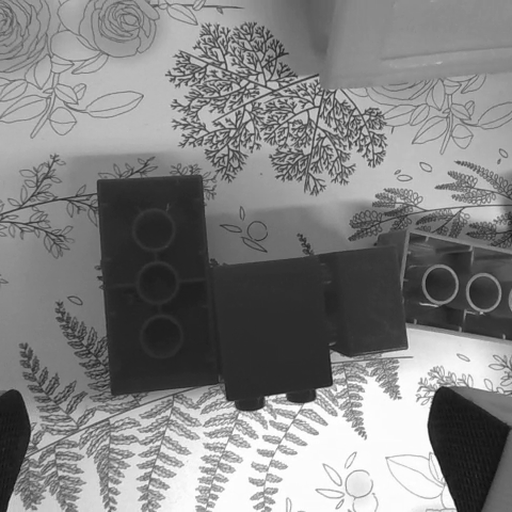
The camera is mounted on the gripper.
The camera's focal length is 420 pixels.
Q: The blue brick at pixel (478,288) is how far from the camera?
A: about 140 mm
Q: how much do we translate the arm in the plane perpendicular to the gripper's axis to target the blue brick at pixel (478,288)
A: right: 86 mm and up: 1 mm
